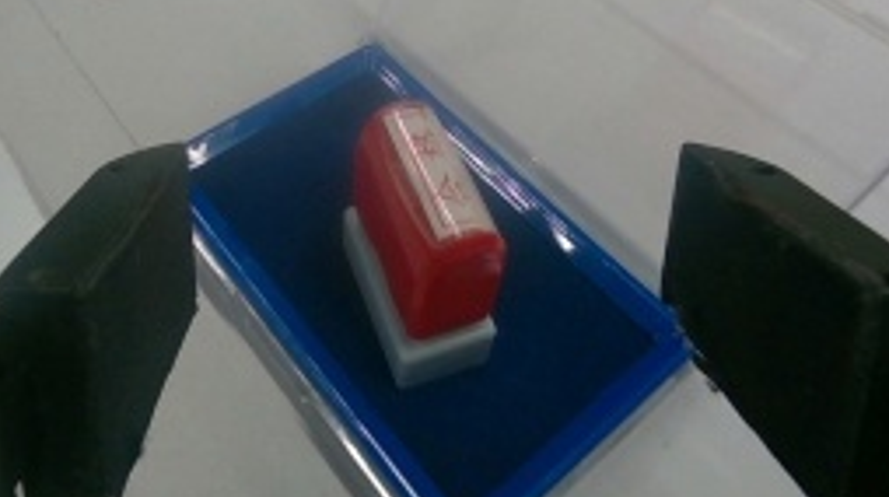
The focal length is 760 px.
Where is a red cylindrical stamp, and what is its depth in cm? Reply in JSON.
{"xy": [421, 211], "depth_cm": 16.1}
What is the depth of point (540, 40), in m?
0.254
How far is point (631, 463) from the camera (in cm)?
18.3
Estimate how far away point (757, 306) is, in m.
0.085
